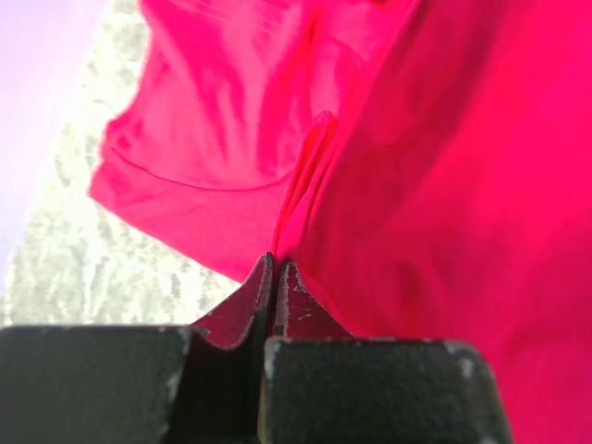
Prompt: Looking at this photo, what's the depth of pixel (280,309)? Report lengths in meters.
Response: 0.096 meters

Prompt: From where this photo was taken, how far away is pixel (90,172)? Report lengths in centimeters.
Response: 39.3 centimeters

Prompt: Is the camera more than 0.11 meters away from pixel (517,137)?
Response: Yes

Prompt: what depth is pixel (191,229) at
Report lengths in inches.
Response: 11.5 inches

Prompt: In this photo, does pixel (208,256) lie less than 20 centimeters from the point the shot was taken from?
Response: No

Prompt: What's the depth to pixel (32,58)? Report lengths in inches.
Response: 15.0 inches

